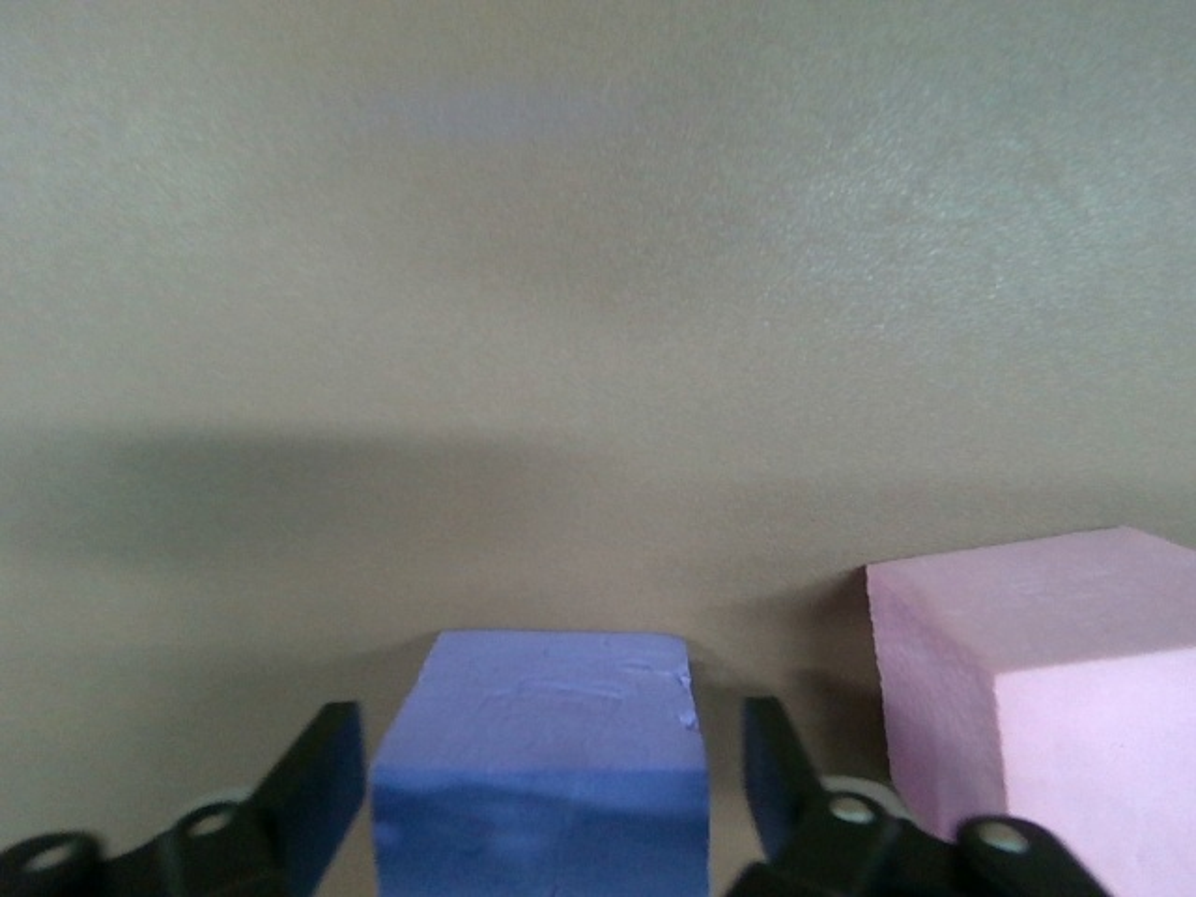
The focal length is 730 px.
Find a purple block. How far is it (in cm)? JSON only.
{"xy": [542, 757], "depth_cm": 13.0}
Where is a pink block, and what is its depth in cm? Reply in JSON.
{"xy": [1036, 658], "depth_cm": 11.9}
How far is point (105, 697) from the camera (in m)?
0.188
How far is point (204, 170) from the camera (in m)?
0.169
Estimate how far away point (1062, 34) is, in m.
0.160
